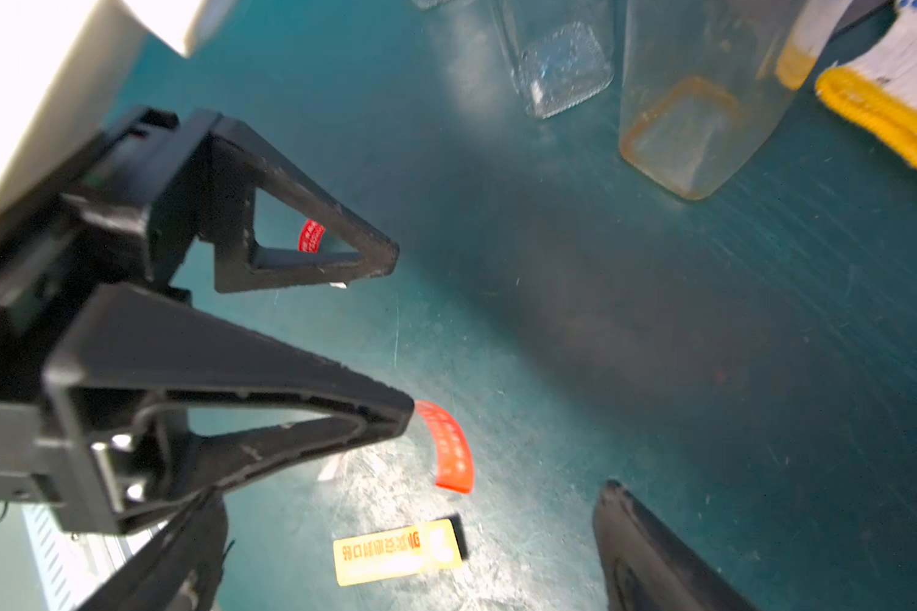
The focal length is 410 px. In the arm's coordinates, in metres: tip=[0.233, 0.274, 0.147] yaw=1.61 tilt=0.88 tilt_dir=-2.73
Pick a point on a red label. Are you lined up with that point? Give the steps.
Red label: pixel (455, 461)
Spot straight below the gripper: (511, 469)
Gap right in the picture ≈ -0.030 m
Gap up in the picture ≈ 0.003 m
Picture right, in the arm's axes = (cos(yaw), sin(yaw)) = (cos(1.61), sin(1.61)) = (-0.039, 0.999)
Picture up, in the arm's axes = (-sin(yaw), cos(yaw)) = (-0.999, -0.039)
Move = gap right * picture right + gap up * picture up = -0.030 * (-0.039, 0.999) + 0.003 * (-0.999, -0.039) = (-0.002, -0.030) m
Goal = tip + move = (0.233, 0.274) + (-0.002, -0.030) = (0.231, 0.244) m
Distance to move = sqrt((-0.002)^2 + (-0.030)^2) = 0.030 m
Lined up (within 0.02 m)? 0.030 >= 0.02, so no
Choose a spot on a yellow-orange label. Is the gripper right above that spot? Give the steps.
Yellow-orange label: pixel (410, 550)
Spot straight below the gripper: (511, 469)
Gap right in the picture ≈ -0.058 m
Gap up in the picture ≈ -0.040 m
Picture right, in the arm's axes = (cos(yaw), sin(yaw)) = (cos(1.61), sin(1.61)) = (-0.039, 0.999)
Picture up, in the arm's axes = (-sin(yaw), cos(yaw)) = (-0.999, -0.039)
Move = gap right * picture right + gap up * picture up = -0.058 * (-0.039, 0.999) + (-0.040) * (-0.999, -0.039) = (0.042, -0.056) m
Goal = tip + move = (0.233, 0.274) + (0.042, -0.056) = (0.275, 0.218) m
Distance to move = sqrt(0.042^2 + (-0.056)^2) = 0.070 m
Lined up (within 0.02 m)? 0.070 >= 0.02, so no
